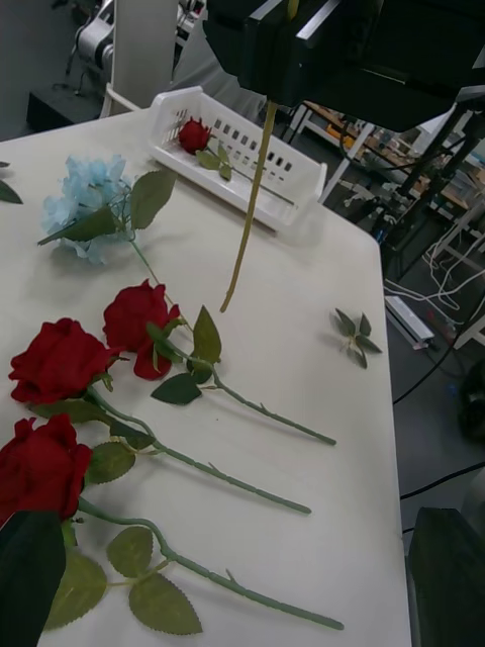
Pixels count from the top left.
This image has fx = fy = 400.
Operator: distance camera point [307, 417]
Roughly is fine.
Robot: 50 centimeters
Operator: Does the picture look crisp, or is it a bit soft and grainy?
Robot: A bit soft and grainy
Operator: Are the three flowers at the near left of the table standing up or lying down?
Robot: Lying down
Operator: Give me the direct distance from point [419, 379] to the red rose located at [195, 132]. Roughly is fine.
Robot: 188 centimeters
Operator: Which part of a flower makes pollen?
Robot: The anther, on the stamen
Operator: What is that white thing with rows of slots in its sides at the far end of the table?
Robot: It is a white plastic basket.
Operator: distance camera point [419, 379]
Roughly is fine.
Robot: 220 centimeters
Operator: Which has the larger depth value, point [295, 312] or the red rose located at [195, 132]?
Robot: the red rose located at [195, 132]
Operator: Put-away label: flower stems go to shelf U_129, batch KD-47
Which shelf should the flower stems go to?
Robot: U_129
